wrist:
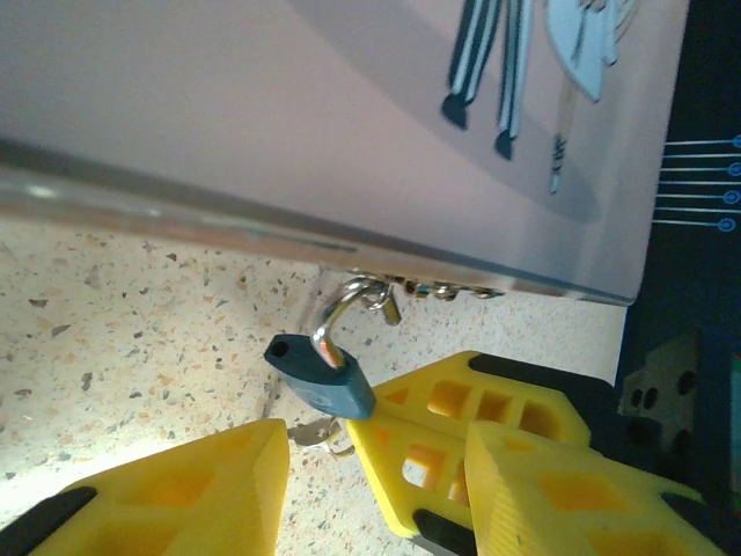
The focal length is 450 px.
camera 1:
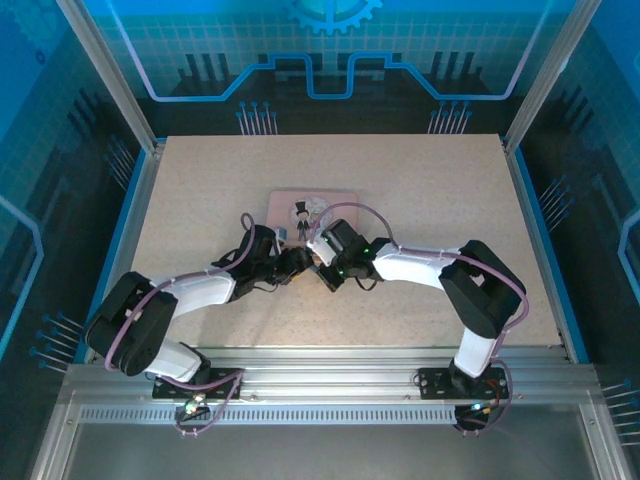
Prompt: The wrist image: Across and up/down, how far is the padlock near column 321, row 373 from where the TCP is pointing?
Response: left by 1.4cm, up by 0.1cm

